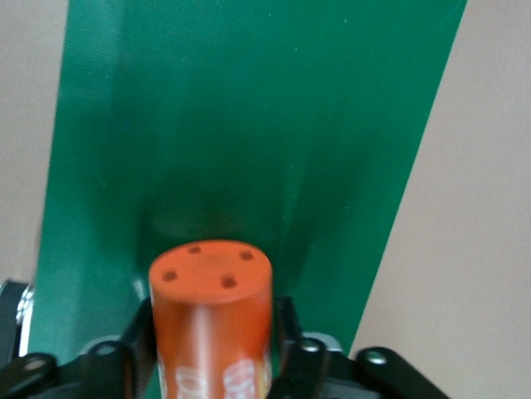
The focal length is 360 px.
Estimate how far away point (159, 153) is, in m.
0.140
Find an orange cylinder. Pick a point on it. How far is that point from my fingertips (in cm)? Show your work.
Where the fingertips would meet: at (219, 315), depth ≈ 16.4 cm
Orange cylinder: at (211, 286), depth ≈ 11.9 cm
Ahead = object depth - fingertip depth = 11.9 - 16.4 = -4.5 cm
Right of the fingertips ≈ 0.0 cm
Down from the fingertips ≈ -2.7 cm
Distance = sqrt(ahead^2 + right^2 + down^2) = sqrt((-4.5)^2 + 0.0^2 + (-2.7)^2) = 5.2 cm
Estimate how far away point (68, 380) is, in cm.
10.7
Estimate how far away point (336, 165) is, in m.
0.153
